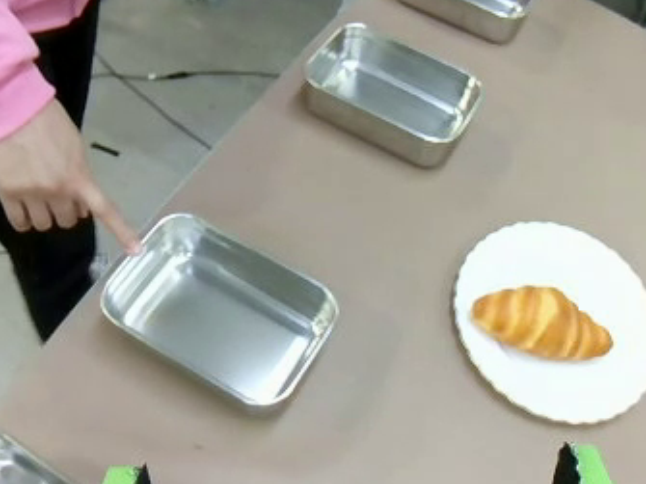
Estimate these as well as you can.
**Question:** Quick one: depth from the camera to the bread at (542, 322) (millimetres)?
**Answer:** 625mm.

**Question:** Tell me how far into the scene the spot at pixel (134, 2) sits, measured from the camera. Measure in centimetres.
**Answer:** 218.2cm.

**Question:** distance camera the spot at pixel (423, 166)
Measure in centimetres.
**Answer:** 76.2cm.

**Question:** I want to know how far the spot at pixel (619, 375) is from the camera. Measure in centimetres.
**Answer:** 63.9cm.

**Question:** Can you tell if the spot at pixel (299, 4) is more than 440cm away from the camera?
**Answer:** No.

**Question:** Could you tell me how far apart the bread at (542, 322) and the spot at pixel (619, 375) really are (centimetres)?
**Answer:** 10.5cm.

